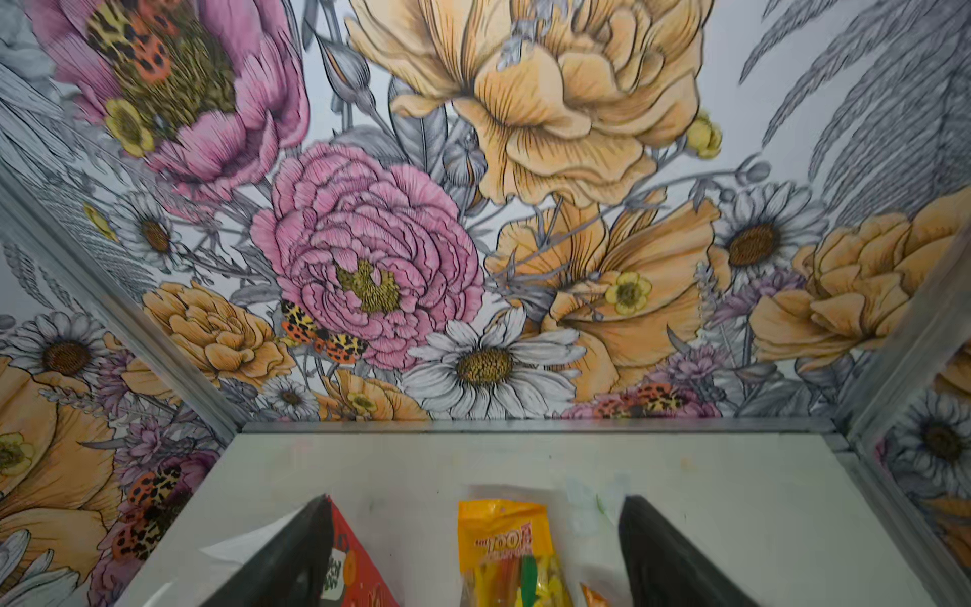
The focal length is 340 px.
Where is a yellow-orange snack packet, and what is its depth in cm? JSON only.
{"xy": [507, 555], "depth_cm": 43.4}
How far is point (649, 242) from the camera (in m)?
0.420
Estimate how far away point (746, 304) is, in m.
0.450
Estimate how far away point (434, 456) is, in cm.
62.7
